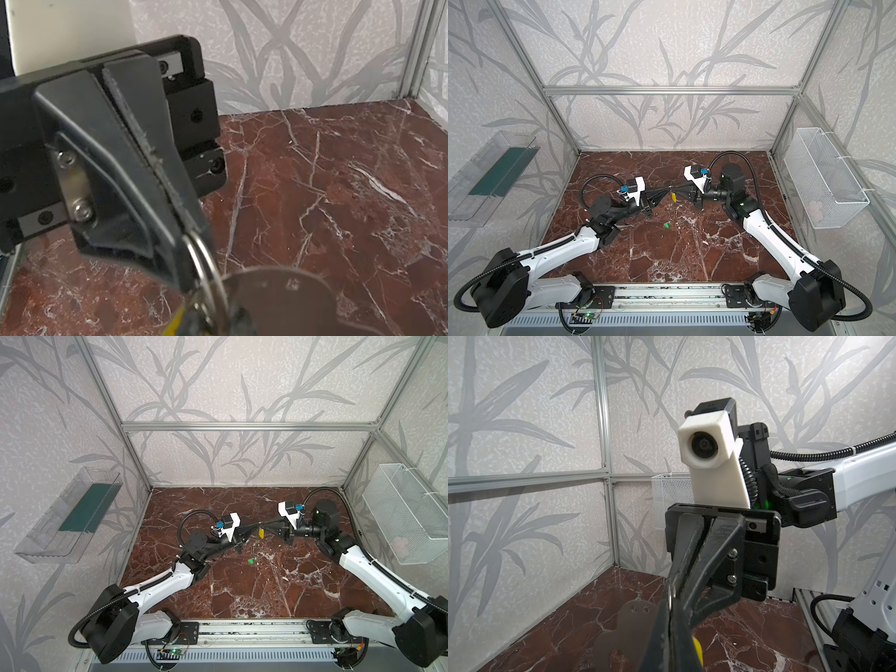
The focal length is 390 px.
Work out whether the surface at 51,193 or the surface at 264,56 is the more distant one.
The surface at 264,56
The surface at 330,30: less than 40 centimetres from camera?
Nope
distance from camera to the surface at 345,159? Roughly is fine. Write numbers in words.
Sixty-seven centimetres
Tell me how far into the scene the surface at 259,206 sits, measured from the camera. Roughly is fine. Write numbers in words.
Fifty-nine centimetres
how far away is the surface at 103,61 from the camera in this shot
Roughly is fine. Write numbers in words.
Fourteen centimetres
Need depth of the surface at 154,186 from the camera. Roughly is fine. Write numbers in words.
Ten centimetres
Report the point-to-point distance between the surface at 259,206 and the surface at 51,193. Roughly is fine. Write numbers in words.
Forty-four centimetres
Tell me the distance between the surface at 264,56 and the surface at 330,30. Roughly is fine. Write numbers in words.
Fourteen centimetres
